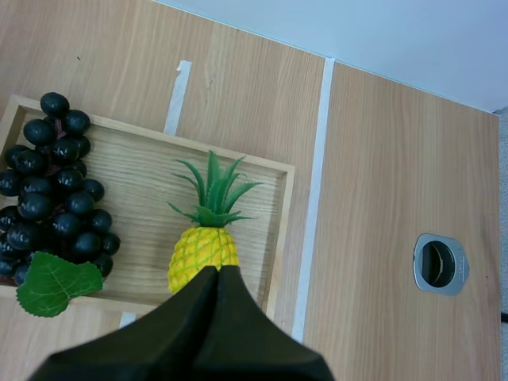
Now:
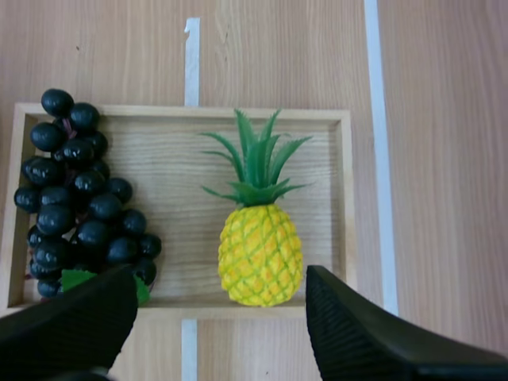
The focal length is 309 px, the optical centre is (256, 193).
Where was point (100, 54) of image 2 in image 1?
[98, 69]
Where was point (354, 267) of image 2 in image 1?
[276, 290]
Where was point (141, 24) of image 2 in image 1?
[141, 53]
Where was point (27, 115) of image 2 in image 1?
[20, 107]
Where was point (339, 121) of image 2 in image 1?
[286, 172]
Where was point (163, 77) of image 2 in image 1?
[150, 102]
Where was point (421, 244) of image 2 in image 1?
[330, 280]
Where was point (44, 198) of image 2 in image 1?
[28, 186]
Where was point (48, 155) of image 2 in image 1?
[33, 147]
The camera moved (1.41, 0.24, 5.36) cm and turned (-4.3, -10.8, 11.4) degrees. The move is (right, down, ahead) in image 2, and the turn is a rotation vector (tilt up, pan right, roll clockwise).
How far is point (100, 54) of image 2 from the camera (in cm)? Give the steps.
In image 1: (98, 69)
Lens distortion: small
With the camera's turn undone = (98, 69) rotated by (4.3, 10.8, -11.4) degrees = (140, 79)
Shift in x = 140 - 100 = 40 px
Pixels from centre = 140 - 256 = -116 px
Depth = (focal length * move right - pixels from centre * move ahead) / shift = (309 * 1.41 - (-116) * 5.36) / 40 = (435.69 - (-621.76)) / 40 = 1057.45 / 40 = 26.4 cm
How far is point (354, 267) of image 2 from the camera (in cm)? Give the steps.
In image 1: (276, 290)
Lens distortion: small
With the camera's turn undone = (276, 290) rotated by (4.3, 10.8, -11.4) degrees = (352, 256)
Shift in y = 256 - 267 = -11 px
Pixels from centre = 256 - 193 = 63 px
Depth = (focal length * move down - pixels from centre * move ahead) / shift = (309 * 0.24 - 63 * 5.36) / (-11) = (74.16 - 337.68) / (-11) = -263.52 / (-11) = 24.0 cm
